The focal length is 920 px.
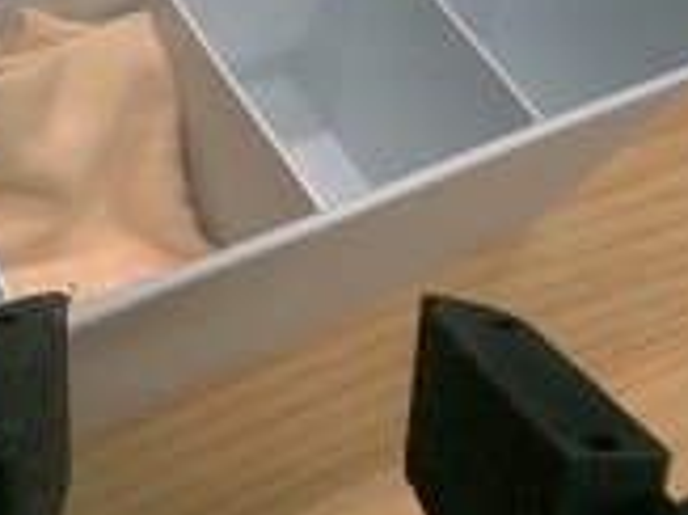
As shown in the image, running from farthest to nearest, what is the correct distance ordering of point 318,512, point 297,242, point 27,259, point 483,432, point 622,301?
point 622,301, point 318,512, point 27,259, point 297,242, point 483,432

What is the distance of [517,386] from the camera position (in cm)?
8.6

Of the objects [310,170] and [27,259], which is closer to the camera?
[27,259]

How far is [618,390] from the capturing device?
10.08 inches

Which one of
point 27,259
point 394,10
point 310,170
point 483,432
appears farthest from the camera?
point 310,170

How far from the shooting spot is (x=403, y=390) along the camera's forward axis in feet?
0.75

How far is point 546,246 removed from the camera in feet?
0.90

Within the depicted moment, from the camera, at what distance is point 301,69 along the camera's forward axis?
260 mm

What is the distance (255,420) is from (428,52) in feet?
0.31

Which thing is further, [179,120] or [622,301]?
[622,301]

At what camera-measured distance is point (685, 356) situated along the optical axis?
10.69 inches

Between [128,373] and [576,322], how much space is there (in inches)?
5.66

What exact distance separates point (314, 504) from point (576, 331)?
95mm

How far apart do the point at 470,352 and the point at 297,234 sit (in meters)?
0.05

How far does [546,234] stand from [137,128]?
0.14 m

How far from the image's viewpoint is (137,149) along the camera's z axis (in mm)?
188

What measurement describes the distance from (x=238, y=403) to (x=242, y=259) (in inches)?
3.28

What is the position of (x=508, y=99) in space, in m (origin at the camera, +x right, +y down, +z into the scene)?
(0.034, -0.034, 0.213)

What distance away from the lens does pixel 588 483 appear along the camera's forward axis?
0.247 feet

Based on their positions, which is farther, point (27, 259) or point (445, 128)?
point (445, 128)

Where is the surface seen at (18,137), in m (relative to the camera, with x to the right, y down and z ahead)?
(-0.060, -0.023, 0.164)

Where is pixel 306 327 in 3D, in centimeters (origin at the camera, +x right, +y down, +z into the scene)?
(-1.0, 1.6, 21.5)

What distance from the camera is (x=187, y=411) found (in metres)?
0.20
